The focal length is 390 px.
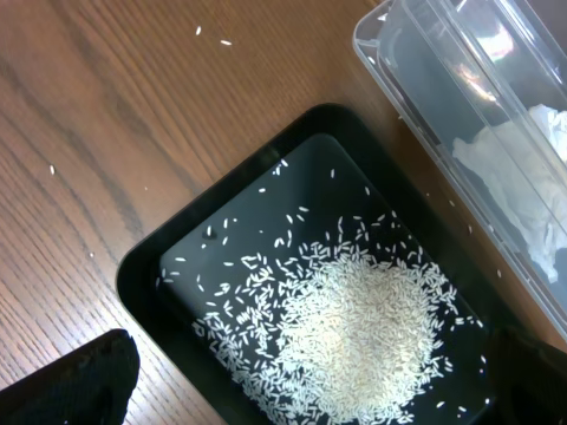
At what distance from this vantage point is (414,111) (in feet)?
0.939

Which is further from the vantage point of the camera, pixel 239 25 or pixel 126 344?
pixel 239 25

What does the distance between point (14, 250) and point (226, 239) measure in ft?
0.465

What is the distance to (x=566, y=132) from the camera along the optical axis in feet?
0.866

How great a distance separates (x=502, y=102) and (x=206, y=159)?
0.193 meters

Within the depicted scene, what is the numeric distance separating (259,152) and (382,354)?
0.557 ft

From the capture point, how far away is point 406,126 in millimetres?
291

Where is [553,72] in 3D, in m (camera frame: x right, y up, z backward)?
(0.227, 0.118, -0.306)

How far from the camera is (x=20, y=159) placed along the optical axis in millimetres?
272

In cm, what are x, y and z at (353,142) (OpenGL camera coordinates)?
(5.1, 5.1, -27.4)

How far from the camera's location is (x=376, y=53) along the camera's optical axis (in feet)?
0.943

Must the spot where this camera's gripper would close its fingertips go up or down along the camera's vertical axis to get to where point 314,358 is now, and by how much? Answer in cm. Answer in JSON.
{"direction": "down", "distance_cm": 7.2}

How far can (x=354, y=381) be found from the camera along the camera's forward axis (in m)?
0.275

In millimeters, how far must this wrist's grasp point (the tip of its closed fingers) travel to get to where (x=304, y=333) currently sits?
190

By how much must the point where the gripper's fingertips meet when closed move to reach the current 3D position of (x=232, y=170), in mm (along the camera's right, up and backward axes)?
(-40, 62, -168)

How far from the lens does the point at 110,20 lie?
280 millimetres

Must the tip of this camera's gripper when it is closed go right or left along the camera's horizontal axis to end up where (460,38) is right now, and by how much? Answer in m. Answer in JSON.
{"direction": "right", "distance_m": 0.087}

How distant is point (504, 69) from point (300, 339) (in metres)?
0.273

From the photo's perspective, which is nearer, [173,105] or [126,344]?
[126,344]

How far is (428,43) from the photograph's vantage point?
222 mm

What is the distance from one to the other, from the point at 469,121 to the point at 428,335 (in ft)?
0.522

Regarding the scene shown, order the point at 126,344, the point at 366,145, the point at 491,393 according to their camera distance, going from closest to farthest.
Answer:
the point at 126,344, the point at 366,145, the point at 491,393

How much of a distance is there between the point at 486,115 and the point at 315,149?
116 mm

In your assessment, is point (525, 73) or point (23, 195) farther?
point (525, 73)

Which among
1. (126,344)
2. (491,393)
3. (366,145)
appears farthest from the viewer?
(491,393)

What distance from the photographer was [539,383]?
72 millimetres

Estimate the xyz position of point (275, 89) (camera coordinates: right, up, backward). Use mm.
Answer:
(-5, 92, -286)
